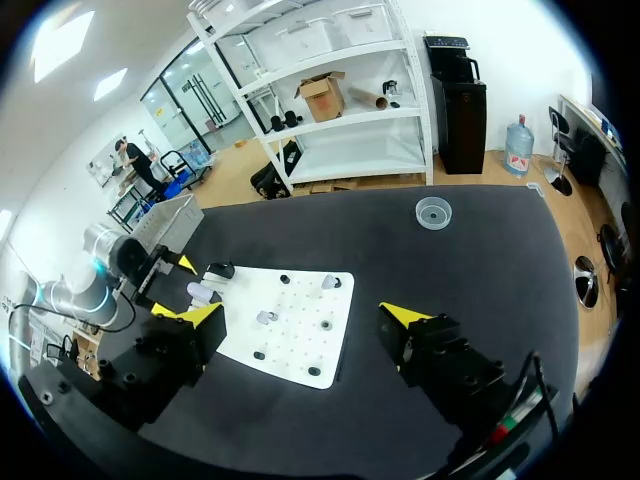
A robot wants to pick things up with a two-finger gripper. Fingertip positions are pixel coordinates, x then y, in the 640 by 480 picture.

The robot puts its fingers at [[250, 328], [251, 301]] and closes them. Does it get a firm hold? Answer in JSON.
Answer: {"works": false, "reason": "misses"}

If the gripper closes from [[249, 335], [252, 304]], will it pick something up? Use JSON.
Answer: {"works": false, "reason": "misses"}

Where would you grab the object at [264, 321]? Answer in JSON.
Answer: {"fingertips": [[267, 330], [268, 307]]}

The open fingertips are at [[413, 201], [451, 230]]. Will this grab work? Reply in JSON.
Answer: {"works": true}

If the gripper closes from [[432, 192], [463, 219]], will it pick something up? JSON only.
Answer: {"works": false, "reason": "slips"}

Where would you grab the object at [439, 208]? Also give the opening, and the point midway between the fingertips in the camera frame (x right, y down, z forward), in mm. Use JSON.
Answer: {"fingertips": [[408, 210], [457, 216]], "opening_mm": 85, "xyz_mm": [201, -32, 298]}

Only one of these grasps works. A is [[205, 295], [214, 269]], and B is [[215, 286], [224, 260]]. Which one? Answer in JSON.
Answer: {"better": "B", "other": "slips"}

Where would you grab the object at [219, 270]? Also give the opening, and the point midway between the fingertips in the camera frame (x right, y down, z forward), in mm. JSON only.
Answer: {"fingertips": [[211, 283], [233, 261]], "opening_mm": 62, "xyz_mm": [-162, 74, 374]}

